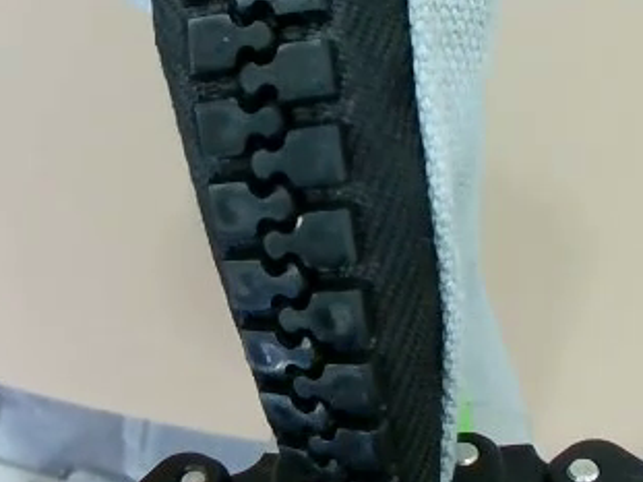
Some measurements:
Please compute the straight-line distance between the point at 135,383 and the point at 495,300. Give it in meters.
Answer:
0.219 meters
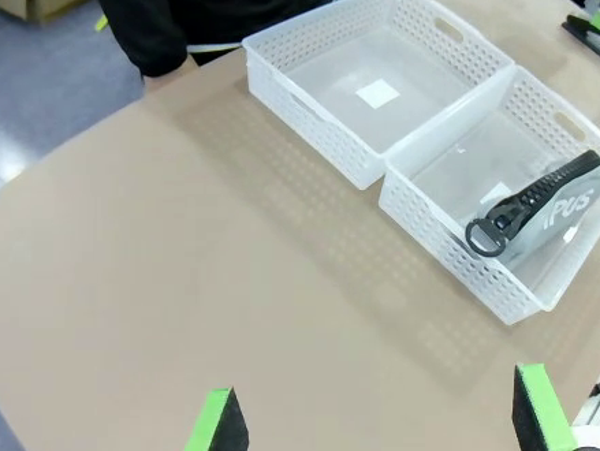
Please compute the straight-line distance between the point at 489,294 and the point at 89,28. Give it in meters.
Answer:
2.122 meters
